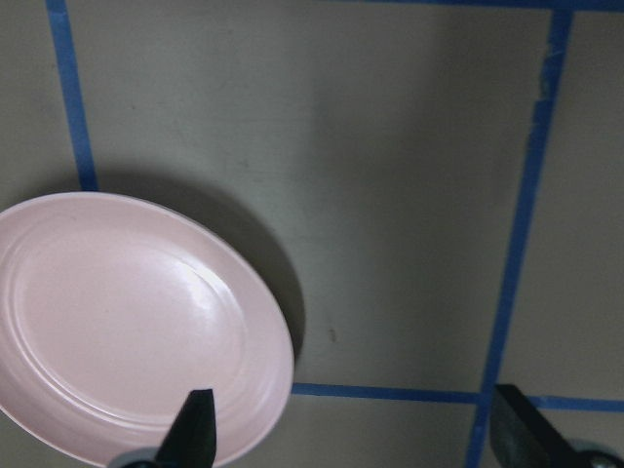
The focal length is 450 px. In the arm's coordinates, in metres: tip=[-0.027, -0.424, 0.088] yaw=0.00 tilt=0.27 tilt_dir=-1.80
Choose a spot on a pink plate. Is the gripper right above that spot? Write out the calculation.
Pink plate: pixel (131, 309)
Going straight down, the gripper lands at: (348, 263)
Gap right in the image ≈ -0.134 m
Gap up in the image ≈ -0.031 m
Image right, in the arm's axes = (cos(yaw), sin(yaw)) = (cos(0.00), sin(0.00)) = (1.000, 0.000)
Image up, in the arm's axes = (-sin(yaw), cos(yaw)) = (0.000, 1.000)
Move = gap right × image right + gap up × image up = -0.134 × (1.000, 0.000) + (-0.031) × (0.000, 1.000) = (-0.134, -0.031) m
New position = tip + move = (-0.027, -0.424) + (-0.134, -0.031) = (-0.161, -0.455) m
Length of the move = √((-0.134)² + (-0.031)²) = 0.138 m
Lined up (within 0.02 m)? 0.138 ≥ 0.02, so no
